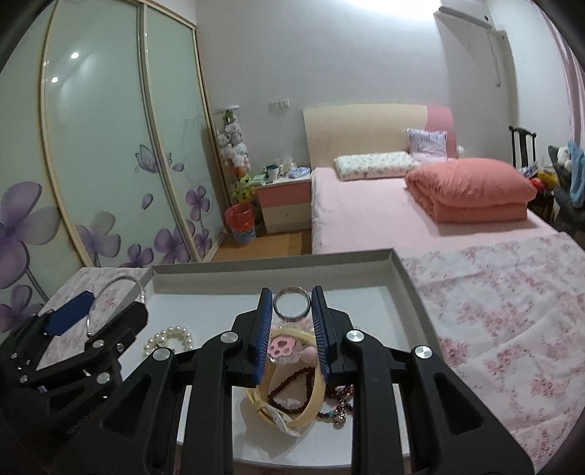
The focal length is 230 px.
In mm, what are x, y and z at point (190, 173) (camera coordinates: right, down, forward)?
(-795, -501, 1588)

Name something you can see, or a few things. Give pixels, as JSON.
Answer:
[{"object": "upright ring", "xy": [291, 310]}]

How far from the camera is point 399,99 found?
1.620 m

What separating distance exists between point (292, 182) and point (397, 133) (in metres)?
1.068

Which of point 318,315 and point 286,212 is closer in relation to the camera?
point 318,315

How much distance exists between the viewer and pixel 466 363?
0.125 meters

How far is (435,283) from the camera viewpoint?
0.714 ft

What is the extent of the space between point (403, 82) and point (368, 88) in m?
0.363

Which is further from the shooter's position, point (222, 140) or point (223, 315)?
point (222, 140)

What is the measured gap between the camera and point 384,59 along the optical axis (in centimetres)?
145.2

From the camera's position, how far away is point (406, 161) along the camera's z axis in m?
1.517

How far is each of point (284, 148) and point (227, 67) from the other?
3.308 ft

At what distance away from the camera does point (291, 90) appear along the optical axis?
1.713 m

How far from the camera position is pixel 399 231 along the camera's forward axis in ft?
2.980

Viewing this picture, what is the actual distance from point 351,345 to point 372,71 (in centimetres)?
223.3

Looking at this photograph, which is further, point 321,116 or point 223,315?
point 321,116

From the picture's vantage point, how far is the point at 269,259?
0.261 meters

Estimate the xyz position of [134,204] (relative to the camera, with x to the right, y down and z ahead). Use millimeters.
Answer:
(-880, -181, 1028)
